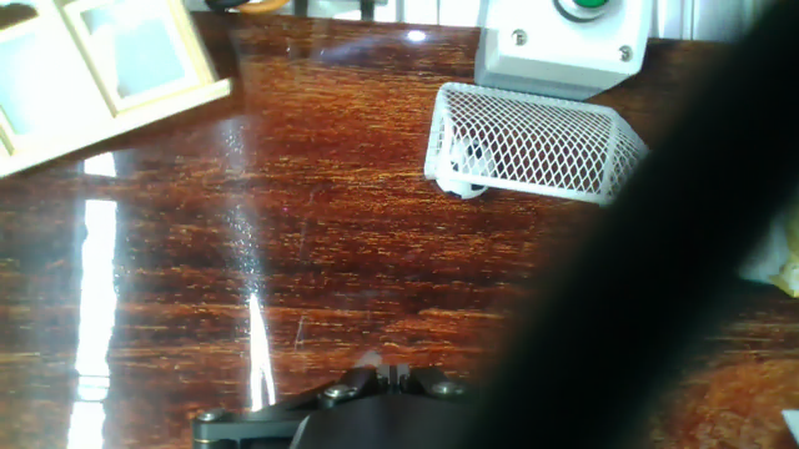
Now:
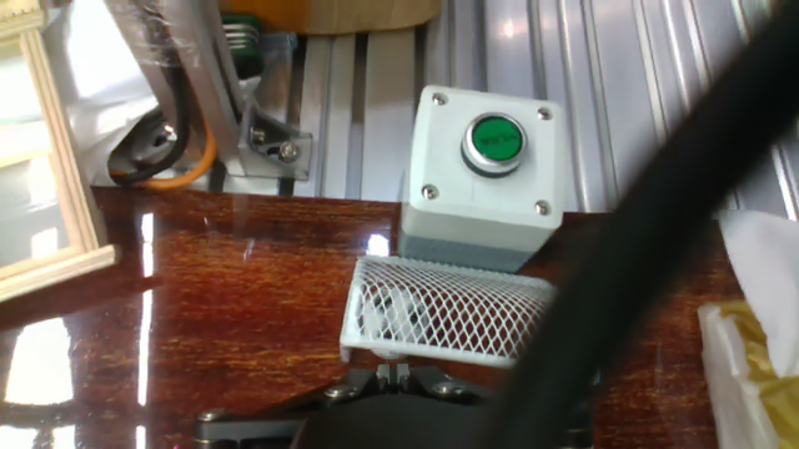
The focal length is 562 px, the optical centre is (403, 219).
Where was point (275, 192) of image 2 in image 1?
[358, 17]
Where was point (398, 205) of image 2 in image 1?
[478, 29]
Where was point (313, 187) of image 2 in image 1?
[394, 10]
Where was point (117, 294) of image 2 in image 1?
[231, 117]
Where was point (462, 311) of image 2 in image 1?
[540, 150]
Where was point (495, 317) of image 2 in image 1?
[567, 155]
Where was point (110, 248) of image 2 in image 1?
[225, 82]
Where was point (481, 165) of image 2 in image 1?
[570, 10]
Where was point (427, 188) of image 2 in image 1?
[517, 33]
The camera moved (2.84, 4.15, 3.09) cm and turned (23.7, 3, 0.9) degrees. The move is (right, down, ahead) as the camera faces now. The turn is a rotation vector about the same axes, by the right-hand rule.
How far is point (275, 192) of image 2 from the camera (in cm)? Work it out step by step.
In image 1: (358, 17)
Lens distortion: small
Without the rotation = (358, 17) rotated by (-23.7, -3, -0.9) degrees = (330, 258)
Shift in y = 258 − 192 = 66 px
Pixels from centre = 258 − 219 = 39 px
Depth = (focal length × move down − pixels from centre × move ahead) / shift = (562 × 4.15 − 39 × 3.09) / 66 = (2332.3 − 120.51) / 66 = 2211.79 / 66 = 33.5 cm
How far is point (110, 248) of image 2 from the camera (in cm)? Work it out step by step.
In image 1: (225, 82)
Lens distortion: small
Without the rotation = (225, 82) rotated by (-23.7, -3, -0.9) degrees = (194, 321)
Shift in x = 194 − 110 = 84 px
Pixels from centre = 194 − 403 = -209 px
Depth = (focal length × move right − pixels from centre × move ahead) / shift = (562 × 2.84 − (-209) × 3.09) / 84 = (1596.08 − (-645.81)) / 84 = 2241.89 / 84 = 26.7 cm
